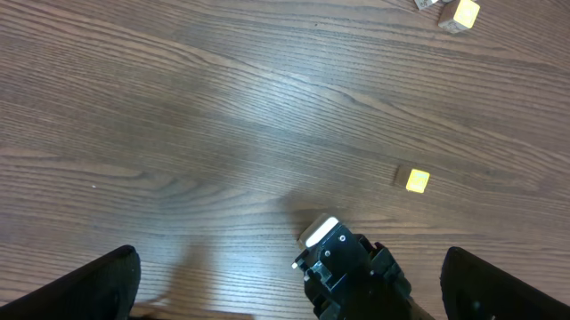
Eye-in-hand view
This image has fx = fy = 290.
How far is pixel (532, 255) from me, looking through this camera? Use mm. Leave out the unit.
503

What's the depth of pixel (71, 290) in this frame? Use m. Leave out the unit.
0.066

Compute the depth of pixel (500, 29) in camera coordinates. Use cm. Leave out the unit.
41.3

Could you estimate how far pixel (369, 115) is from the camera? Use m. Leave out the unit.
0.400

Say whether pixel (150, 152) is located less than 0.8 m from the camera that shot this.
Yes

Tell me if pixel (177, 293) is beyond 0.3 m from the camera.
Yes

